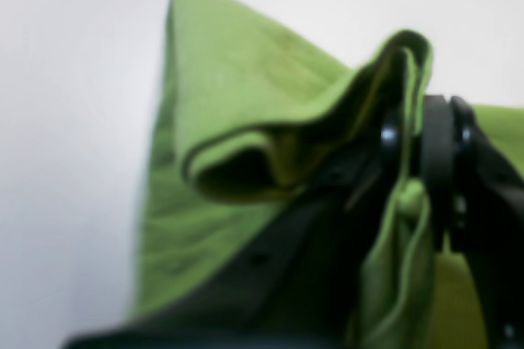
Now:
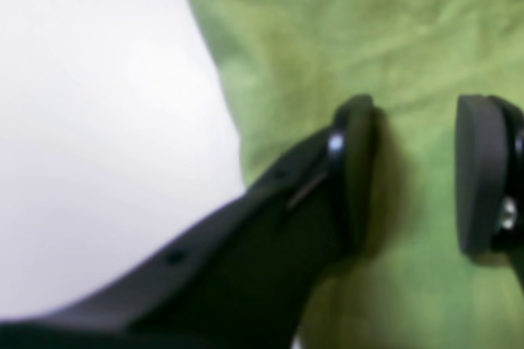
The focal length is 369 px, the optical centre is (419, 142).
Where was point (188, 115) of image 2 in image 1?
hidden
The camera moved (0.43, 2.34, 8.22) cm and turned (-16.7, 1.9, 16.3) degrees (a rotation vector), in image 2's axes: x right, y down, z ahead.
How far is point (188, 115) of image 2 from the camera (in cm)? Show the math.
Match in image 1: hidden, so can't triangulate
Depth by eye ≈ 11.7 cm
